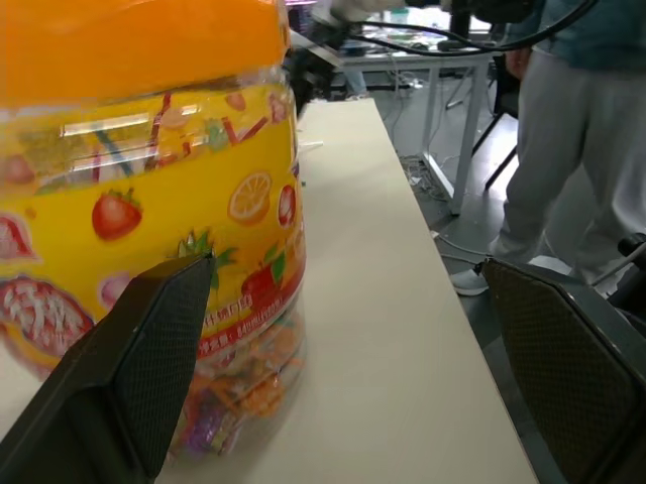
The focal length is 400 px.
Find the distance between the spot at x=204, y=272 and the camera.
Approximately 3.6in
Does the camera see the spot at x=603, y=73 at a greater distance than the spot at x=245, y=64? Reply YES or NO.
YES
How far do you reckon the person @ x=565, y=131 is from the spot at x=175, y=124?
Approximately 40.6in
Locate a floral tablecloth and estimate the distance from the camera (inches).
There isn't a floral tablecloth in this view.
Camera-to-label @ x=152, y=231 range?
Approximately 4.3in
